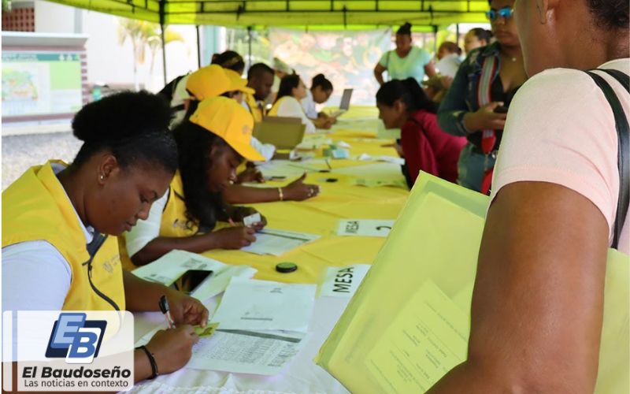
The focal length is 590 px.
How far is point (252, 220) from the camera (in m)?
1.967
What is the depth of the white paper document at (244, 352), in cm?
110.2
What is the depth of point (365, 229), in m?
2.018
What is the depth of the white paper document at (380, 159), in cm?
342.9
